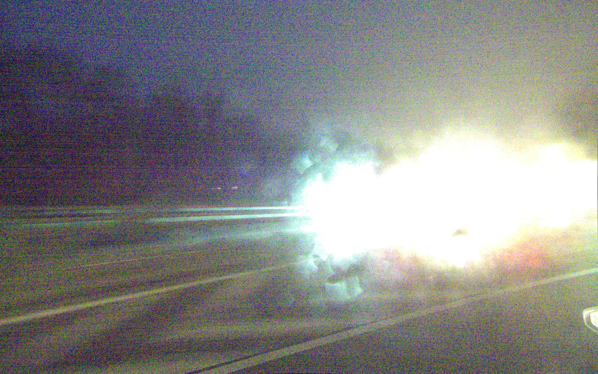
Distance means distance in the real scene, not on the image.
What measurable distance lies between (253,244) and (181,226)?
18.1 ft

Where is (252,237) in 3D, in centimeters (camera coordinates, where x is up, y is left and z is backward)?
(-189, 201, -1260)

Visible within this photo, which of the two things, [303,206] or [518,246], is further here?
[303,206]

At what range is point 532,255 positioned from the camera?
7052 mm

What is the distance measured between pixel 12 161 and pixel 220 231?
27172 mm

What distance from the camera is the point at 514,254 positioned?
6977mm

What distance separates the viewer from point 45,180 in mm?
28731

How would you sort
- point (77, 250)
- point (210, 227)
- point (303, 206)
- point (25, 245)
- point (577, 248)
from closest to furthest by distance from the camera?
point (577, 248)
point (77, 250)
point (25, 245)
point (210, 227)
point (303, 206)

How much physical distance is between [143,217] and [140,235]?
73 centimetres

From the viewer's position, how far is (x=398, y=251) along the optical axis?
327 inches

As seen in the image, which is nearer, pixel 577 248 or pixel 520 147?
pixel 577 248

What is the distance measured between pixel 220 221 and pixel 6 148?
2918 cm

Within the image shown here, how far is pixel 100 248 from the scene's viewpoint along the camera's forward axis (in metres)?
10.1

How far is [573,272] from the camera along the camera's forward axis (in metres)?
5.73

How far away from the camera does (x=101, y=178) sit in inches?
1251

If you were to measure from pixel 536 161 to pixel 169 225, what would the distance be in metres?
15.2

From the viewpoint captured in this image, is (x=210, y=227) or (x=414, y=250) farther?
(x=210, y=227)

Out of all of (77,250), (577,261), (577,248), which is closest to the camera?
(577,261)

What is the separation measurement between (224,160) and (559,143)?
53004 mm

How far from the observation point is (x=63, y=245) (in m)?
10.8

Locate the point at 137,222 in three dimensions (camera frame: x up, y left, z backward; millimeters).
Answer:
(-1321, 6829, -12803)

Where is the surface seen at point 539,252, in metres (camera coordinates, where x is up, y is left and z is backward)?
(-1.44, -5.63, -7.25)

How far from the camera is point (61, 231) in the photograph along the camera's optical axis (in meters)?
11.0
